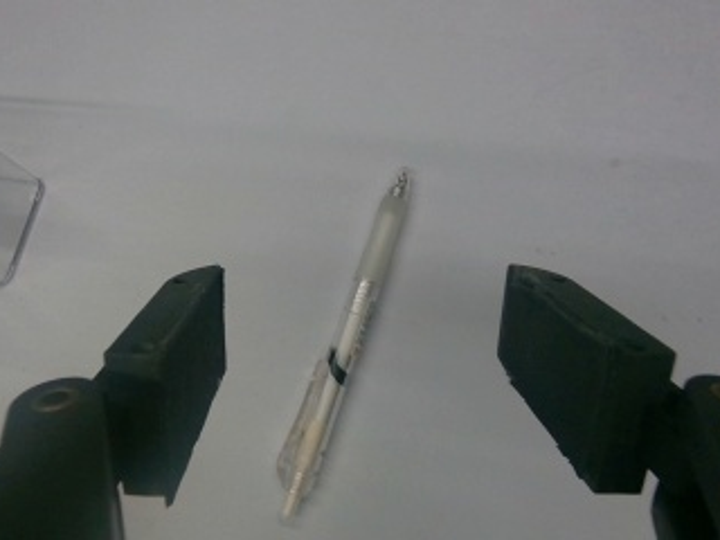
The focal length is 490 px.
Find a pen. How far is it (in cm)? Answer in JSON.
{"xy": [347, 343], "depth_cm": 19.1}
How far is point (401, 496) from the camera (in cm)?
18.1
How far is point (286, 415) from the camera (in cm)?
19.6
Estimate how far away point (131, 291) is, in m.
0.223
